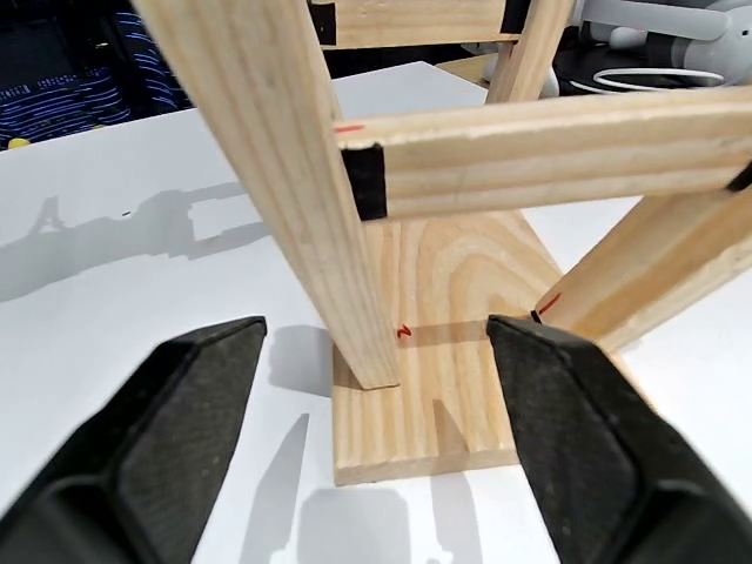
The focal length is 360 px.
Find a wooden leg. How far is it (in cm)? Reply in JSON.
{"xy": [677, 247], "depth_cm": 11.2}
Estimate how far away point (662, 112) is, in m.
0.07
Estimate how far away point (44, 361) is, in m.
0.21
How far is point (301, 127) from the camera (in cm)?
6.2
